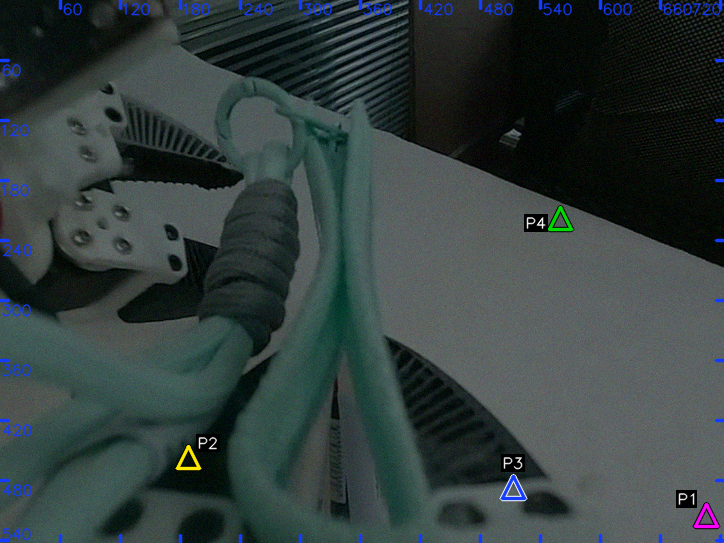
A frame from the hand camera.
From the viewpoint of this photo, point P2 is three inches away.
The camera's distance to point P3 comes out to three inches.
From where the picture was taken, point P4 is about sixteen inches away.
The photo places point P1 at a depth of ten inches.
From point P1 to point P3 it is ten inches.
